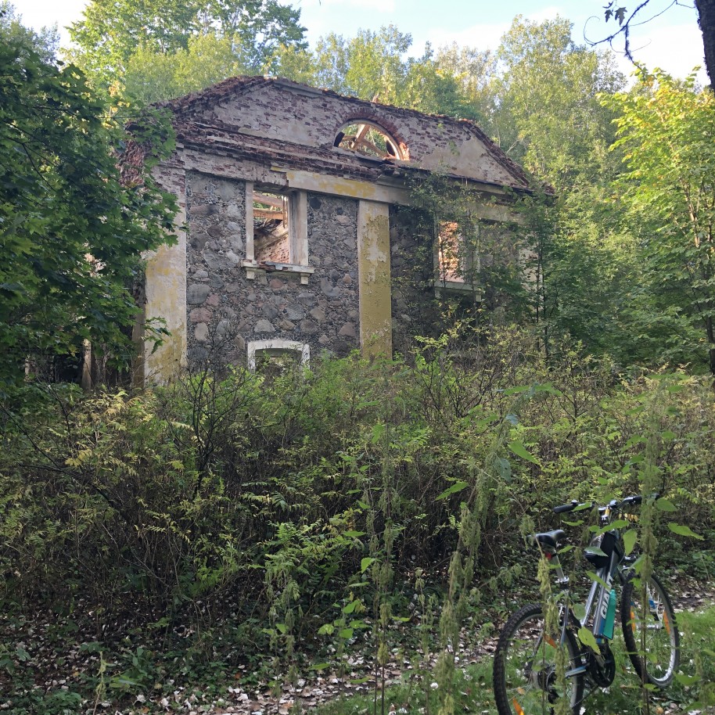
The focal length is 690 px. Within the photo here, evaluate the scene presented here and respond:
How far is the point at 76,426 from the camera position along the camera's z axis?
6.52 m

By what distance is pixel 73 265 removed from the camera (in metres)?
6.28

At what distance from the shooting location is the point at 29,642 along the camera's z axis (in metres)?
5.70

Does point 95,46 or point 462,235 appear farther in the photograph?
point 95,46

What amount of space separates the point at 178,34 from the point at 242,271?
89.9 feet

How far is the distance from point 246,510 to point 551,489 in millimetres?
3958

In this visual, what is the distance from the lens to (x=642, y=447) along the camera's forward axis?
9.09 meters

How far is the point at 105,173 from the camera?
23.0ft

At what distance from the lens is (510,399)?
25.7ft

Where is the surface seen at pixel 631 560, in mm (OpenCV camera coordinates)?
(1880, 1392, 4727)

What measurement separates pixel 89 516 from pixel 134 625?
1017 millimetres

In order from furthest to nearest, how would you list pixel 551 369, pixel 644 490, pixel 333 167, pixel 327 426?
1. pixel 333 167
2. pixel 551 369
3. pixel 327 426
4. pixel 644 490

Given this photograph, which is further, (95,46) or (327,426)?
(95,46)

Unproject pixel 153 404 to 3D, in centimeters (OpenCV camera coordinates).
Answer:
(-200, 46, 676)

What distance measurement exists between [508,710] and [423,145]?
47.2 feet

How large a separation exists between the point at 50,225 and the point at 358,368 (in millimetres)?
4602

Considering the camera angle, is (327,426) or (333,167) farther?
(333,167)

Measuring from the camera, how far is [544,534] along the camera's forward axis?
3932 millimetres

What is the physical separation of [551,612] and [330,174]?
12714mm

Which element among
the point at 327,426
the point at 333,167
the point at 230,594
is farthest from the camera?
the point at 333,167

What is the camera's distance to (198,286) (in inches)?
501

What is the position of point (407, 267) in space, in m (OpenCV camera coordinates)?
(1.10, -2.01, 15.30)

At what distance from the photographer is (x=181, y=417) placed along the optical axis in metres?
6.69
